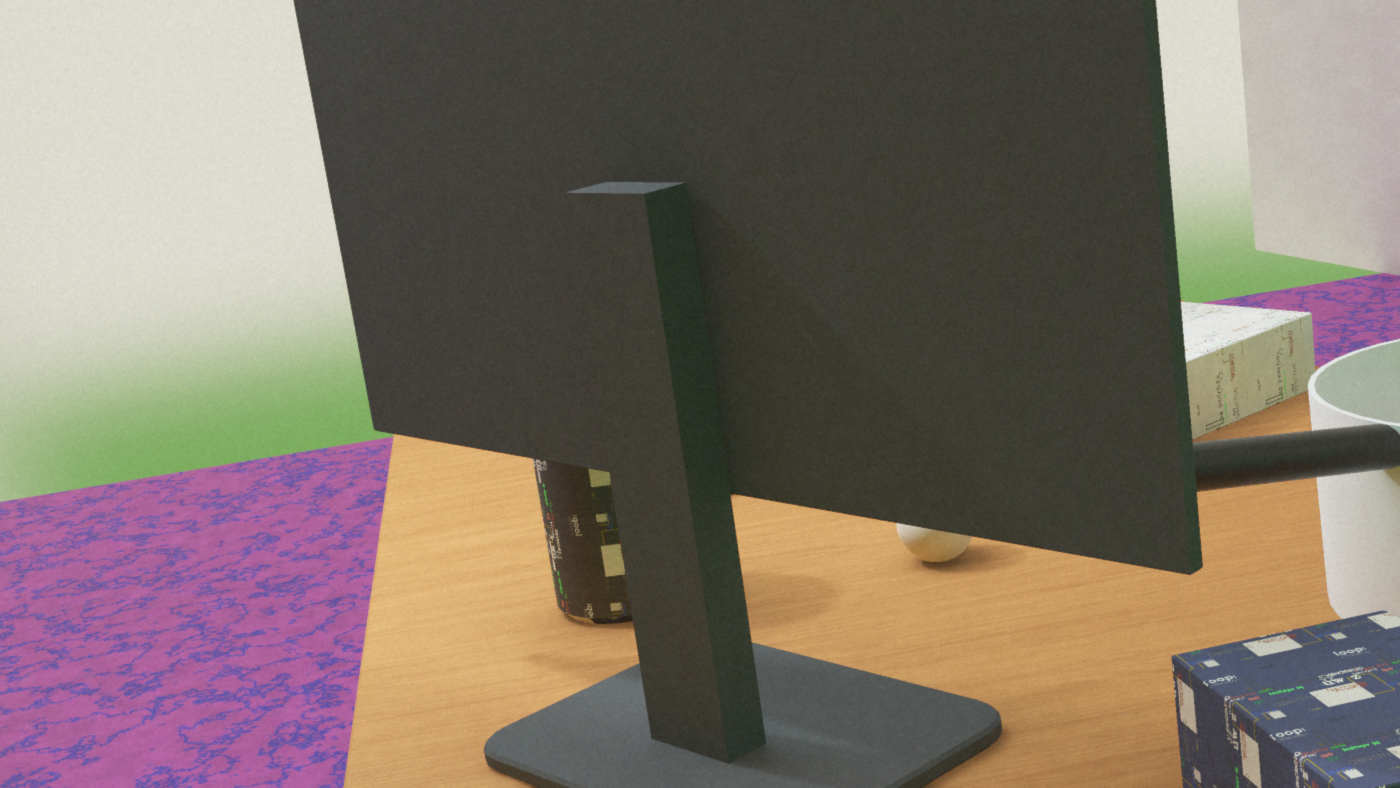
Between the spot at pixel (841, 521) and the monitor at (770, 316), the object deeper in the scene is the spot at pixel (841, 521).
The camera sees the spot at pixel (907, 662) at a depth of 101.8 cm.
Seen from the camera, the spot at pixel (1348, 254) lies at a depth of 595.6 cm.
